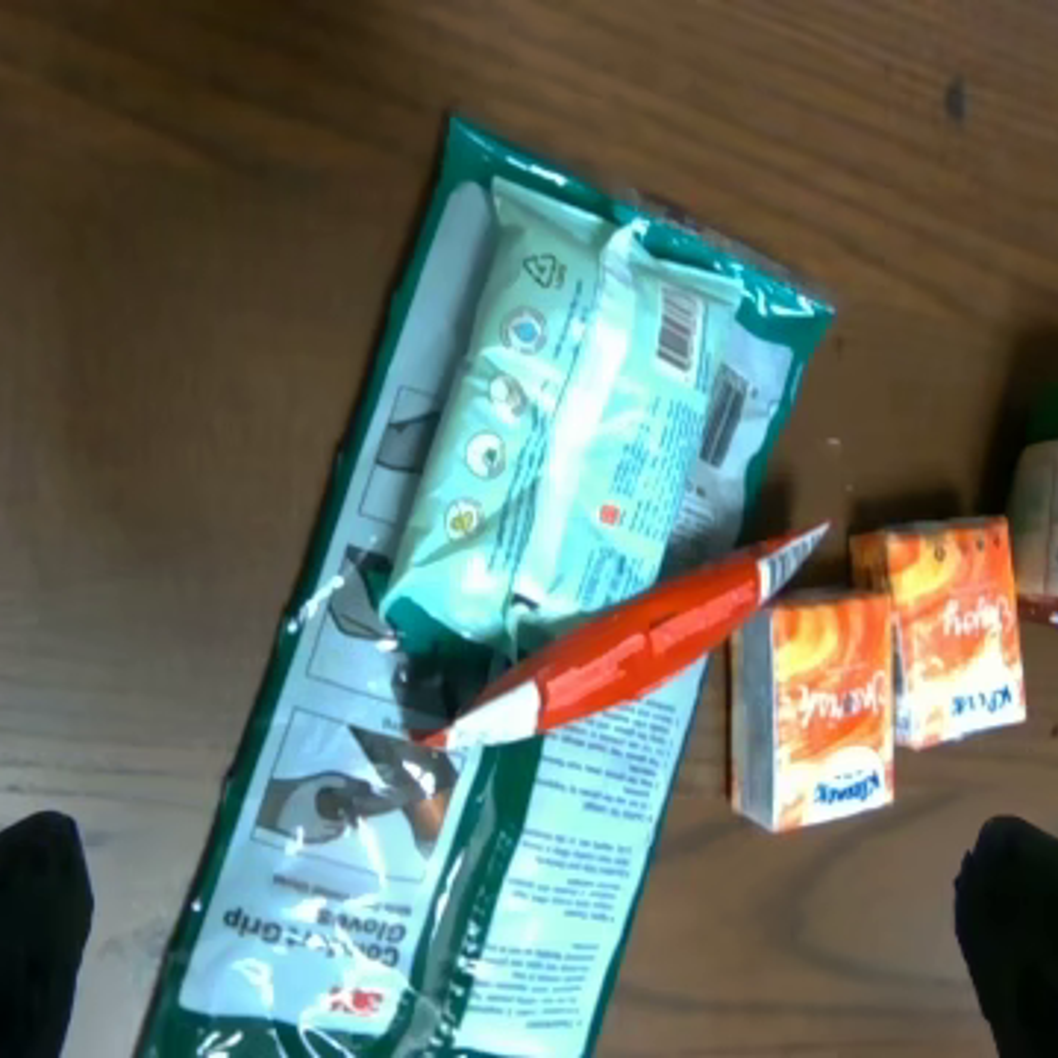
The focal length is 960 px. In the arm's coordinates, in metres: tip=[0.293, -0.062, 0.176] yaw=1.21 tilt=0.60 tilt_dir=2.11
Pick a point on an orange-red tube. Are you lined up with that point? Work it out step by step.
Orange-red tube: pixel (627, 636)
Where the gripper would land if it went straight down: (250, 649)
Offset right in the picture: about 0.097 m
Offset up in the picture: about 0.004 m
Picture right, in the arm's axes = (cos(yaw), sin(yaw)) = (cos(1.21), sin(1.21)) = (0.353, 0.936)
Picture up, in the arm's axes = (-sin(yaw), cos(yaw)) = (-0.936, 0.353)
Move = offset right * picture right + offset up * picture up = 0.097 * (0.353, 0.936) + 0.004 * (-0.936, 0.353) = (0.030, 0.092) m
Target = tip + move = (0.293, -0.062) + (0.030, 0.092) = (0.323, 0.030) m
Distance to move = sqrt(0.030^2 + 0.092^2) = 0.097 m
Lined up (within 0.02 m)? 0.097 >= 0.02, so no
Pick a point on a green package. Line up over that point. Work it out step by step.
Green package: pixel (586, 853)
Where the gripper would land if it went straight down: (250, 649)
Offset right in the picture: about 0.100 m
Offset up in the picture: about -0.066 m
Picture right, in the arm's axes = (cos(yaw), sin(yaw)) = (cos(1.21), sin(1.21)) = (0.353, 0.936)
Picture up, in the arm's axes = (-sin(yaw), cos(yaw)) = (-0.936, 0.353)
Move = offset right * picture right + offset up * picture up = 0.100 * (0.353, 0.936) + (-0.066) * (-0.936, 0.353) = (0.097, 0.070) m
Target = tip + move = (0.293, -0.062) + (0.097, 0.070) = (0.390, 0.008) m
Distance to move = sqrt(0.097^2 + 0.070^2) = 0.120 m
Already lined up (within 0.02 m)? 0.120 >= 0.02, so no
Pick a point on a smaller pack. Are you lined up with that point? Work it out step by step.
Smaller pack: pixel (586, 412)
Where the gripper would land if it went straight down: (250, 649)
Offset right in the picture: about 0.085 m
Offset up in the picture: about 0.066 m
Picture right, in the arm's axes = (cos(yaw), sin(yaw)) = (cos(1.21), sin(1.21)) = (0.353, 0.936)
Picture up, in the arm's axes = (-sin(yaw), cos(yaw)) = (-0.936, 0.353)
Move = offset right * picture right + offset up * picture up = 0.085 * (0.353, 0.936) + 0.066 * (-0.936, 0.353) = (-0.032, 0.103) m
Target = tip + move = (0.293, -0.062) + (-0.032, 0.103) = (0.261, 0.041) m
Distance to move = sqrt((-0.032)^2 + 0.103^2) = 0.108 m
Lined up (within 0.02 m)? 0.108 >= 0.02, so no
